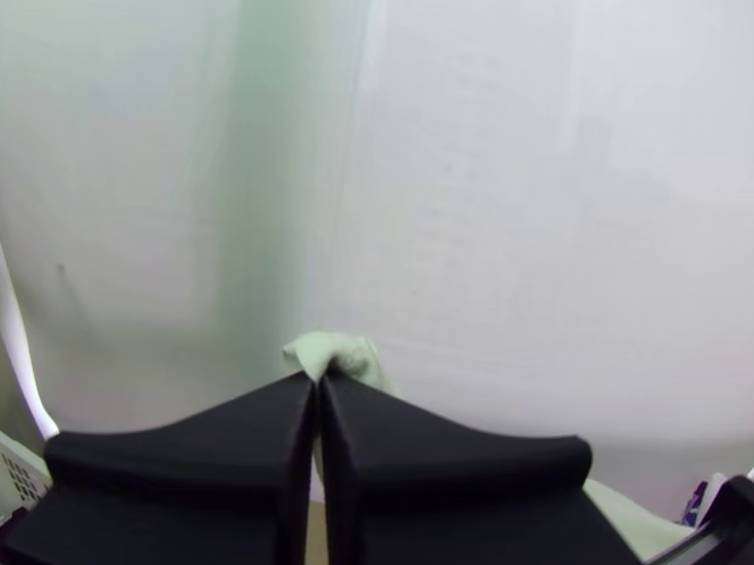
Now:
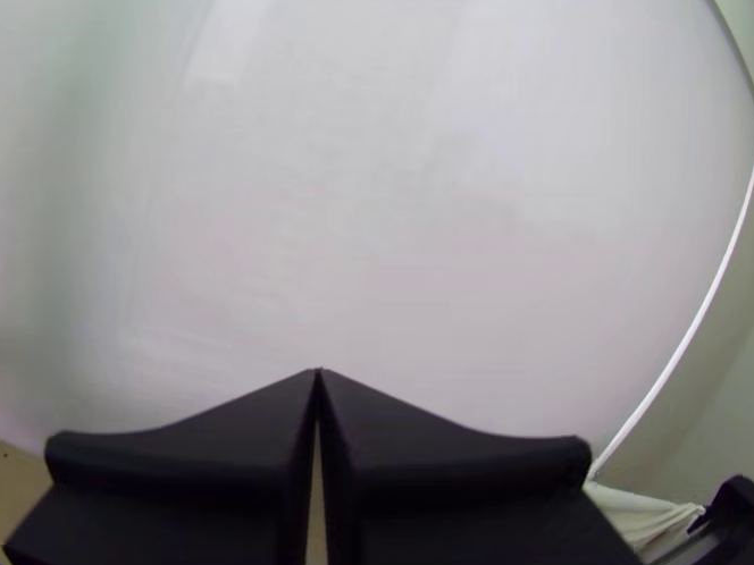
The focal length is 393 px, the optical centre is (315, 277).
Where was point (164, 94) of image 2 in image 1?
[353, 73]
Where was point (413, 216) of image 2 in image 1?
[625, 188]
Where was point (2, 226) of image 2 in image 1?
[178, 231]
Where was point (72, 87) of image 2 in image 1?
[244, 77]
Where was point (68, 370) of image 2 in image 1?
[257, 381]
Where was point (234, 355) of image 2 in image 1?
[447, 356]
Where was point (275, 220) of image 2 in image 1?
[492, 202]
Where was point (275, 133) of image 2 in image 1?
[481, 105]
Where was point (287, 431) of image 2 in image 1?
on the gripper
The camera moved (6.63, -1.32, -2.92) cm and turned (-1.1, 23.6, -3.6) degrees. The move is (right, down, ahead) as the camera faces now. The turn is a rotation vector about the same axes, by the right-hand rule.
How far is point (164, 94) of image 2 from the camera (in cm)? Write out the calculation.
Match in image 1: (353, 73)
Lens distortion: too large to triangulate
Depth by eye ≈ 34.5 cm
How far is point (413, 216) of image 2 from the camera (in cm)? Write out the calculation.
Match in image 1: (625, 188)
Lens distortion: too large to triangulate
Depth by eye ≈ 44.1 cm
